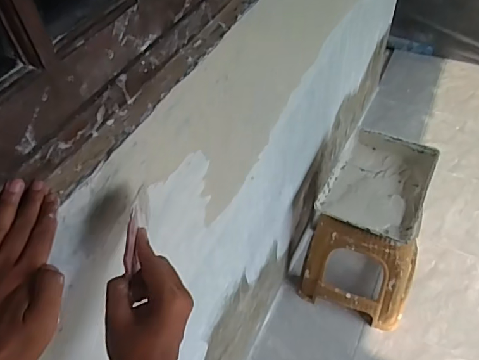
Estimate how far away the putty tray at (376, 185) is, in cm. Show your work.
Endpoints: (319, 194), (421, 223)
True span ≈ 32.2 cm
Apparent span = √((421 - 319)² + (223 - 194)²) = 106 px
Focal length ≈ 430 px
Distance = focal length · true span / apparent span = 430 · 32.2 / 106 = 130.6 cm
